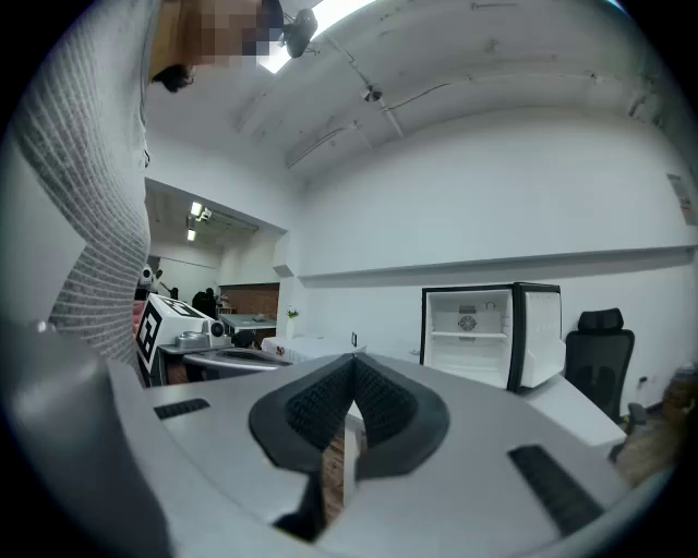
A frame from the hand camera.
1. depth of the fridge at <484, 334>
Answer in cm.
63.1
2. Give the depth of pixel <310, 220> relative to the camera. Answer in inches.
93.5
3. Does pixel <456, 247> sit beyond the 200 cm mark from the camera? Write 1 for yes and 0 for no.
0
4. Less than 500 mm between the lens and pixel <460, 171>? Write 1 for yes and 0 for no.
0
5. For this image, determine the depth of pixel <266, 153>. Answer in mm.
2017
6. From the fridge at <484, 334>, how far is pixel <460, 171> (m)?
1.347
